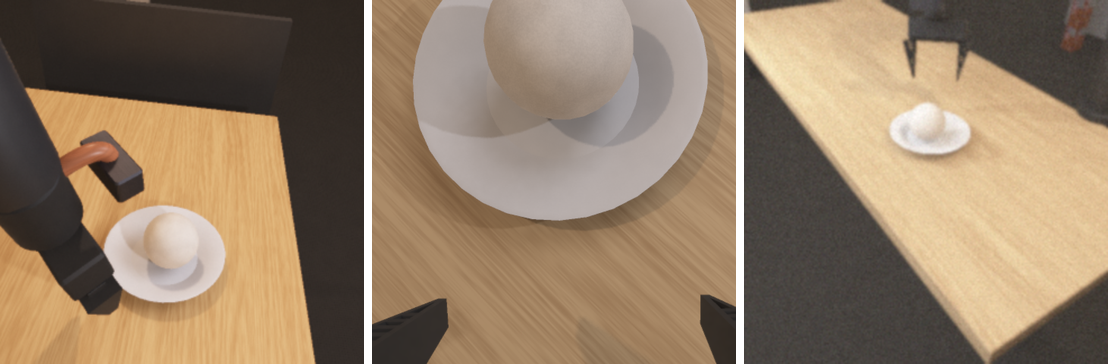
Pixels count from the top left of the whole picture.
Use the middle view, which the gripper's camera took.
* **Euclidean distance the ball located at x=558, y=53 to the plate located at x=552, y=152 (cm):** 6.7
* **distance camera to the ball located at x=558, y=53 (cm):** 14.6
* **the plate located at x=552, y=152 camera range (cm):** 20.4
